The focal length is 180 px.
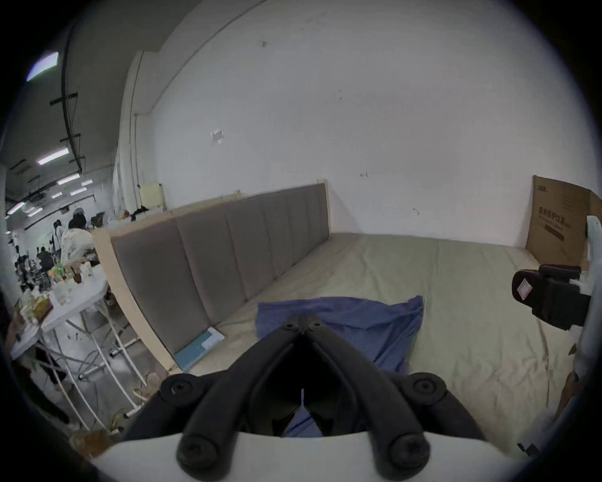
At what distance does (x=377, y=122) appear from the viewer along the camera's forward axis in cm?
85.9

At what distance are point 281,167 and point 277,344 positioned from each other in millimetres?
1364

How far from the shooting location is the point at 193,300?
40.6cm

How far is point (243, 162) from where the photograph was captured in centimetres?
143.7

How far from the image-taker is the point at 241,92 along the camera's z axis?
1185mm

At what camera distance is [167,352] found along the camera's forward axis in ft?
1.04

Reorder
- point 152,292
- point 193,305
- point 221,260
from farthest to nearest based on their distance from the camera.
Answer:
point 221,260
point 193,305
point 152,292

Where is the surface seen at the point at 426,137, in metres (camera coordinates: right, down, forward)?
(0.727, -0.604, 0.749)

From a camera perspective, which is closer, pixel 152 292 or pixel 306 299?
pixel 152 292

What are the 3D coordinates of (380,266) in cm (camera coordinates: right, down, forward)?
(33.7, 10.7, 71.0)

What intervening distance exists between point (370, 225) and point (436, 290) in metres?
0.69

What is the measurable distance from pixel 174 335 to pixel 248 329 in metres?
0.21

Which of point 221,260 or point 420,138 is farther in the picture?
point 420,138

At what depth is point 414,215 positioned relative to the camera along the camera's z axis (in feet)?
3.13

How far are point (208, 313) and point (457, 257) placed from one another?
1.07 meters

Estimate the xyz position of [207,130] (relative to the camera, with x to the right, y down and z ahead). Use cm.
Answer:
(-103.0, -122.2, 152.8)

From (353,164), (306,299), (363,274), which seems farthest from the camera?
(353,164)

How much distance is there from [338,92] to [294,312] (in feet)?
4.17

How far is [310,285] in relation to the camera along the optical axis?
65.7 centimetres

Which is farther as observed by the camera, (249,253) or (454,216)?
(454,216)

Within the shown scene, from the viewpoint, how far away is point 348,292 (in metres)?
0.58

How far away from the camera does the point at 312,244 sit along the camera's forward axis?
0.98m

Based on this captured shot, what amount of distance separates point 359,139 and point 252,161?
0.90 m
